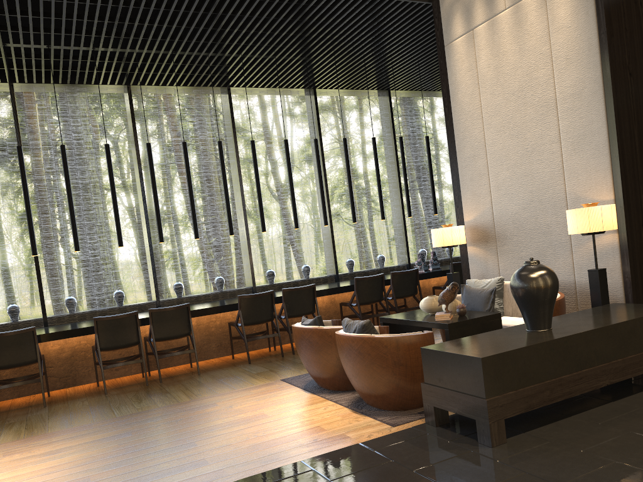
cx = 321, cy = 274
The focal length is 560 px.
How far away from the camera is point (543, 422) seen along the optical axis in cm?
346

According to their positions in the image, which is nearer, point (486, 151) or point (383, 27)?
point (486, 151)

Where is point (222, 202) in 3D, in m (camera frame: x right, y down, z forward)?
(-1.54, -1.11, 8.66)

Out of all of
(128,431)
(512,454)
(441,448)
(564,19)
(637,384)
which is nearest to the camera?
(512,454)

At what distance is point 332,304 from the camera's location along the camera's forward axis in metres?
8.06

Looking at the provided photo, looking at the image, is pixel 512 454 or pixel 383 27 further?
pixel 383 27

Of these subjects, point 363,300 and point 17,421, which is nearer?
point 17,421

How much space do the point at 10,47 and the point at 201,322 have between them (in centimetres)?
411

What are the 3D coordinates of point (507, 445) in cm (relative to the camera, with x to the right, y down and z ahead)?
(106, 98, 315)

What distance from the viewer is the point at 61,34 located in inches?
240

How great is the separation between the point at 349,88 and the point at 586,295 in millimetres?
5891

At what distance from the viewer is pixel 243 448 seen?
12.1ft

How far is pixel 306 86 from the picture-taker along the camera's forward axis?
9141 millimetres

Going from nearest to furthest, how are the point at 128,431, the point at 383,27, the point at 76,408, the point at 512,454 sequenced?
1. the point at 512,454
2. the point at 128,431
3. the point at 76,408
4. the point at 383,27

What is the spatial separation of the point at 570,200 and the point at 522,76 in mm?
1336

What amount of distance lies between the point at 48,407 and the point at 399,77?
281 inches

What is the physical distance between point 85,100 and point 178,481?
20.8 ft

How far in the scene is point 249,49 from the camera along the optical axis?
24.0 ft

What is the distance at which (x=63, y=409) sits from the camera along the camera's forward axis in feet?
17.9

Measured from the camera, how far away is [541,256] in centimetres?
553

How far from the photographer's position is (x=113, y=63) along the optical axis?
7.10 meters

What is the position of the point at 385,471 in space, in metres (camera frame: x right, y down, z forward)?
(0.35, 1.07, 3.01)

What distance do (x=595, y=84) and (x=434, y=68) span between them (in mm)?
4670
